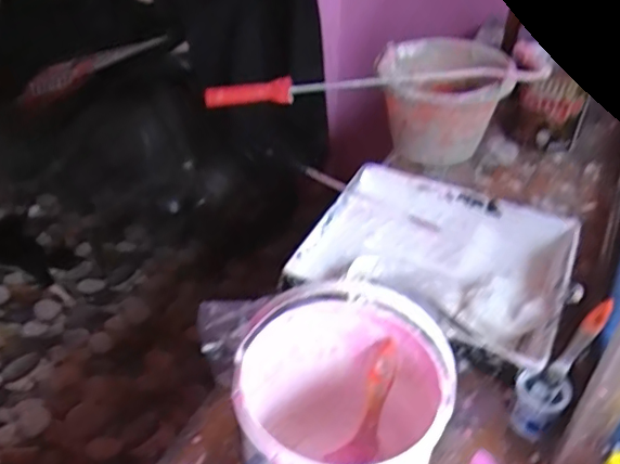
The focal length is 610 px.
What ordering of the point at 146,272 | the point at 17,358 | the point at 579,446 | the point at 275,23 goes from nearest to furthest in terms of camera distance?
the point at 579,446 → the point at 275,23 → the point at 17,358 → the point at 146,272

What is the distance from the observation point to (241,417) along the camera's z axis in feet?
1.668

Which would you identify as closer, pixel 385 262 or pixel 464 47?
pixel 385 262

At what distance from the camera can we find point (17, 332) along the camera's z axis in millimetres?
1823

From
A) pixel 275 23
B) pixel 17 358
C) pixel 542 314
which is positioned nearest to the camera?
pixel 542 314

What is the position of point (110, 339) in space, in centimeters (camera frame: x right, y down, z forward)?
(-59.9, 32.3, 182.7)

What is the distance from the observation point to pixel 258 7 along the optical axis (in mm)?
1460

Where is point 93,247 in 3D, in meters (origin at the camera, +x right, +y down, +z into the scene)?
(-0.768, 0.056, 2.168)

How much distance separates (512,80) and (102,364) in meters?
1.298

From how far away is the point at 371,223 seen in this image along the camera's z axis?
94.7 centimetres

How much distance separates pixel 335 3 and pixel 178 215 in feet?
2.671

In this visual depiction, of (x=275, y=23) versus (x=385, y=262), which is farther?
(x=275, y=23)

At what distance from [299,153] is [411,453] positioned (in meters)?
1.419

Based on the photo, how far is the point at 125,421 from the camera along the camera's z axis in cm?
157.7

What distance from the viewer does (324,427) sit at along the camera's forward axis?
69.4cm

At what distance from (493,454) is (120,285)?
1.563 m

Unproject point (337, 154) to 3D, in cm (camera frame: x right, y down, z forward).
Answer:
(8.3, -23.3, 183.3)

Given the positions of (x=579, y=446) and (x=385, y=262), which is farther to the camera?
(x=385, y=262)

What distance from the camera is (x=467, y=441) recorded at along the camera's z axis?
70.5cm

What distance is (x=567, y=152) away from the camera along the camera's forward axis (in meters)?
1.195

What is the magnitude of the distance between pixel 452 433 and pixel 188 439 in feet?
1.006

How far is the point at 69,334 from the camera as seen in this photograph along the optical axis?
178.6cm

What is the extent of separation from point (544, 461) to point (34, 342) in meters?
1.522
